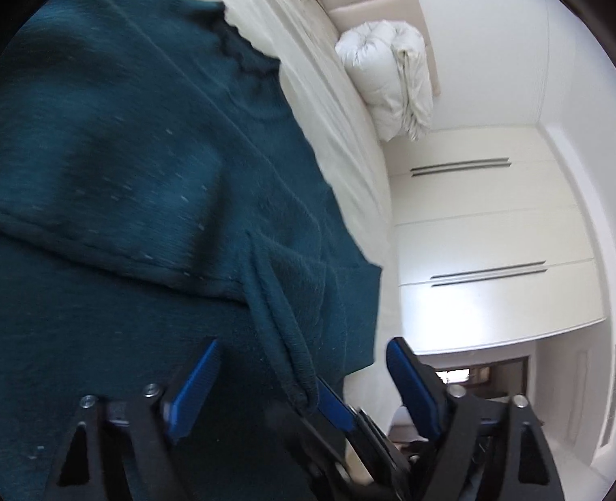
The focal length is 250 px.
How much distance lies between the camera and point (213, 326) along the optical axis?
12.3cm

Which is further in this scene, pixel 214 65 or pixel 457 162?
pixel 457 162

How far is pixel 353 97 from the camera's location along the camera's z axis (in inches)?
32.32

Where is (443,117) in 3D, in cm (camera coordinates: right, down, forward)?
(130.8, -131.1, 191.0)

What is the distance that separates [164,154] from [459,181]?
235.0cm

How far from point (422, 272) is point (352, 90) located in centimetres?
142.0

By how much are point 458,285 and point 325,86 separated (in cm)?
168.9

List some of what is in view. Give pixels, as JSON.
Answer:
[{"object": "cuff", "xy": [295, 372]}]

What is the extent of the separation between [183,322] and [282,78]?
29.2 cm

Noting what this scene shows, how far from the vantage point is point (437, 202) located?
1909 mm

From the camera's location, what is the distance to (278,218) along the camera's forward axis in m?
0.186

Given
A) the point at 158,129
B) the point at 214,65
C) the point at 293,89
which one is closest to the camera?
the point at 158,129

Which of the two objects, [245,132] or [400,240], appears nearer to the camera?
[245,132]

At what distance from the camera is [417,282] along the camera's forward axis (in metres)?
1.774

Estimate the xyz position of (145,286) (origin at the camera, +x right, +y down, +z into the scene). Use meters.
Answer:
(-0.072, 0.015, 0.092)

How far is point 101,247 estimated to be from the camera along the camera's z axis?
7.2 centimetres

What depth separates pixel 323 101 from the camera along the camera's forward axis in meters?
0.410

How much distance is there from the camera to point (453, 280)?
1.636 meters
